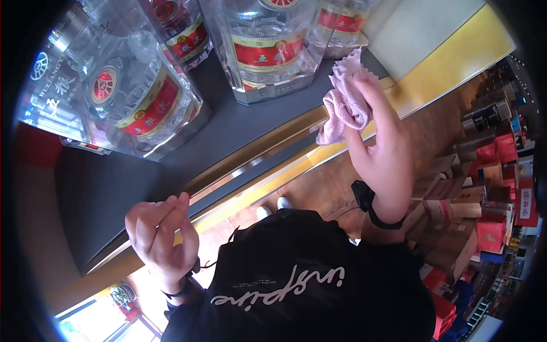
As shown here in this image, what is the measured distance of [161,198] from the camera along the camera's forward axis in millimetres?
181

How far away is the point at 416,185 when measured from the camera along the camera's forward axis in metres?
1.816

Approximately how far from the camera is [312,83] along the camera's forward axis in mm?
212

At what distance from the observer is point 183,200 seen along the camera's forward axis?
6.97 inches

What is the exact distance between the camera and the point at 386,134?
168 millimetres

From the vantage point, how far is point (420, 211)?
3.976 feet

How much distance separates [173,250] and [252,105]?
199 millimetres

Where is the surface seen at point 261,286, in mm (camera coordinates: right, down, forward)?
(-30, 178, 228)

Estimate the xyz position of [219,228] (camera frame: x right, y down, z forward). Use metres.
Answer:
(-0.539, 0.507, 1.420)

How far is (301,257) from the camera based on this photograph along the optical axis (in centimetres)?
26.5

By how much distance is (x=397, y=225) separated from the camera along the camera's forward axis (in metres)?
0.242

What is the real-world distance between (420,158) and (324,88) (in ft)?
7.451

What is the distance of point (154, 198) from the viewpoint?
17.9cm

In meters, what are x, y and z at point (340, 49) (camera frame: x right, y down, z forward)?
(0.086, -0.173, 0.196)
